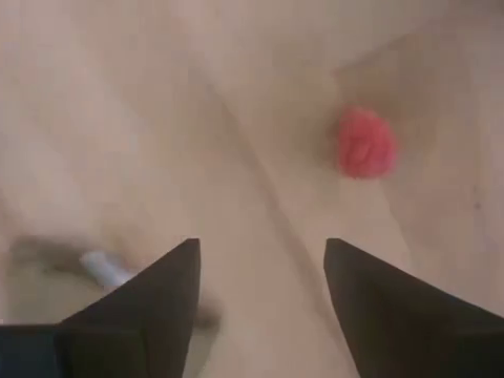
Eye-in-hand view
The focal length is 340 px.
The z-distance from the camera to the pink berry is 14 cm.
